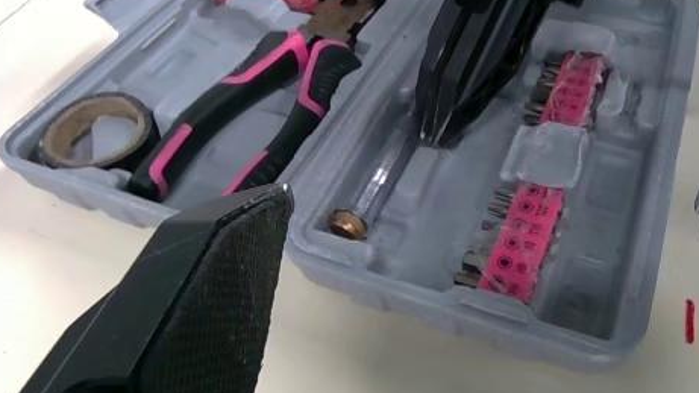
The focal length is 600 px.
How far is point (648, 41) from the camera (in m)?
0.277
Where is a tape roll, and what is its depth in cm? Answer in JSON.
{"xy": [73, 122], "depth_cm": 24.3}
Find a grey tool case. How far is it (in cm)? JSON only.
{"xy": [586, 314], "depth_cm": 18.6}
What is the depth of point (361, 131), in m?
0.231
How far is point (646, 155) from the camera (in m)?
0.227
